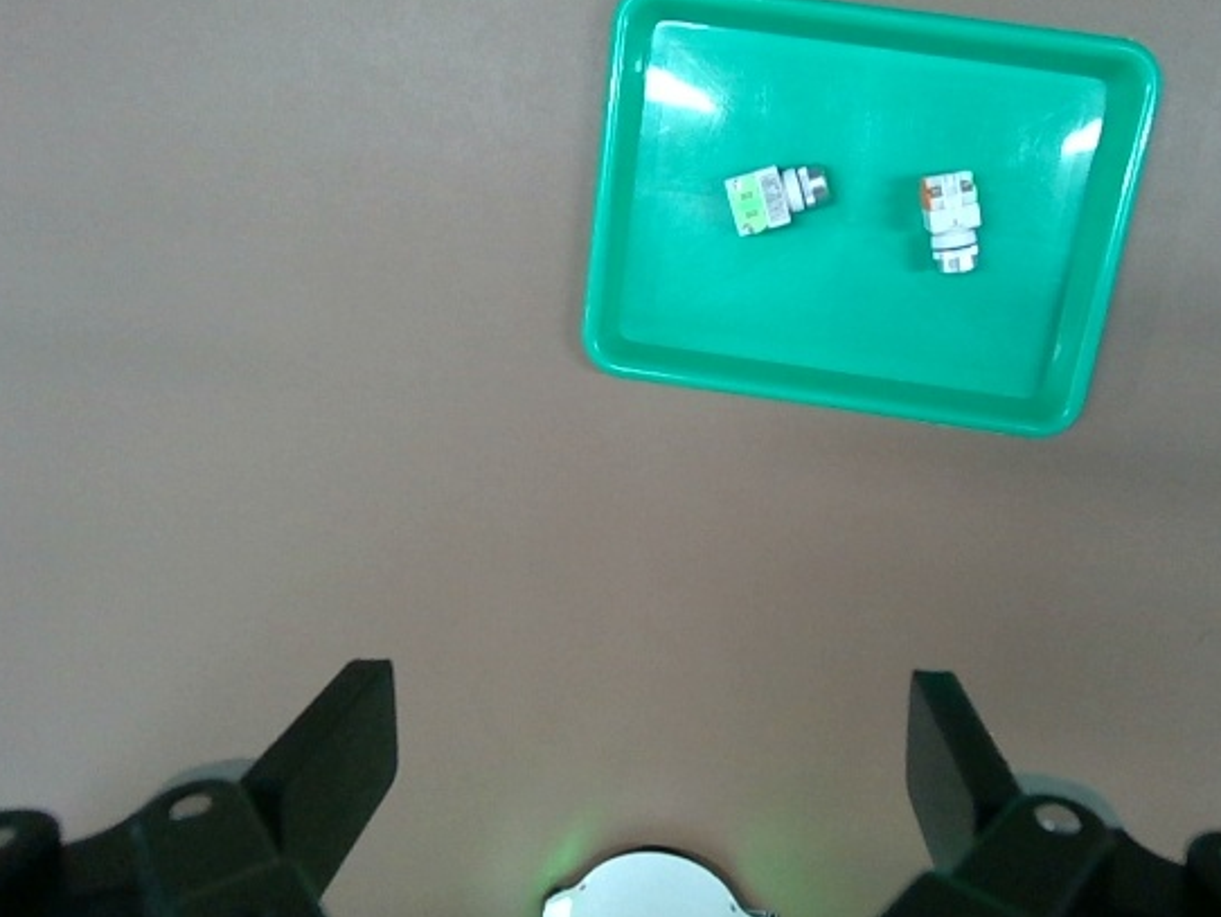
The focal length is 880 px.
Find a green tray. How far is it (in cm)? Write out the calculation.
Pixel: (832, 312)
Endpoints: (599, 174), (1122, 243)
Apparent size = sqrt((1122 - 599)**2 + (243 - 174)**2) = 528 px
Actual size ~ 33.7 cm
Distance from the camera = focal length * actual size / apparent size = 880 * 33.7 / 528 = 56.2 cm
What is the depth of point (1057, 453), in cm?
61.3
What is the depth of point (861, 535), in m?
0.637
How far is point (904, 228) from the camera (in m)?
0.580
